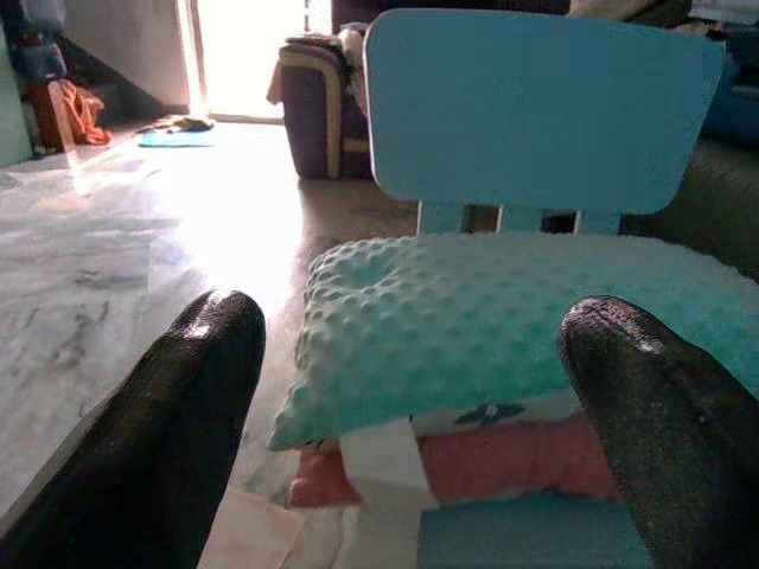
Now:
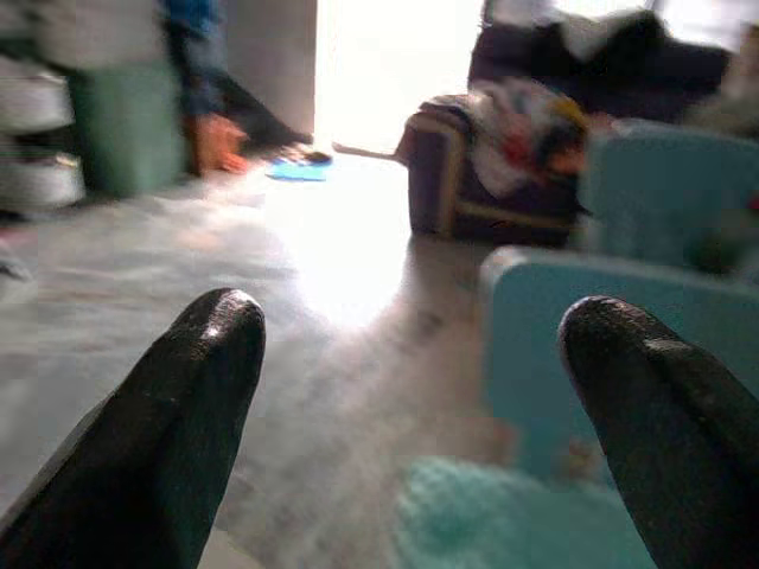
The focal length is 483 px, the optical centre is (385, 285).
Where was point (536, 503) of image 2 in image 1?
[449, 240]
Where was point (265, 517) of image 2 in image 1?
hidden
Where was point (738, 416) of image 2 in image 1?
on the gripper
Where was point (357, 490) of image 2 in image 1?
[279, 386]
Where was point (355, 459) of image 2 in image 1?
[272, 362]
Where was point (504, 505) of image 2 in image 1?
[418, 244]
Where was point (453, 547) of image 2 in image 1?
[372, 275]
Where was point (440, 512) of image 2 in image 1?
[356, 260]
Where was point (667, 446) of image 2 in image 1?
on the gripper
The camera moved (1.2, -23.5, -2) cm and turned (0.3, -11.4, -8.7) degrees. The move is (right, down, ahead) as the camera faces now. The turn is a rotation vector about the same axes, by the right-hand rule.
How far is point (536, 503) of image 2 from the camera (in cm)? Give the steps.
Same point in image 1: (449, 240)
Lens distortion: small
With the camera's turn undone = (449, 240) rotated by (-0.3, 11.4, 8.7) degrees = (557, 259)
Parallax in y = 259 − 503 = -244 px
Pixels from centre = 259 − 285 = -26 px
Depth = (focal length × move down − pixels from centre × move ahead) ÷ parallax = (483 × (-23.5) − (-26) × (-2)) ÷ (-244) = (-11350.5 − 52) ÷ (-244) = -11402.5 ÷ (-244) = 46.7 cm
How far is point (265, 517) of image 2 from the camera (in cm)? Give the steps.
Same point in image 1: hidden, so can't triangulate
Estimated depth ≈ 91.7 cm
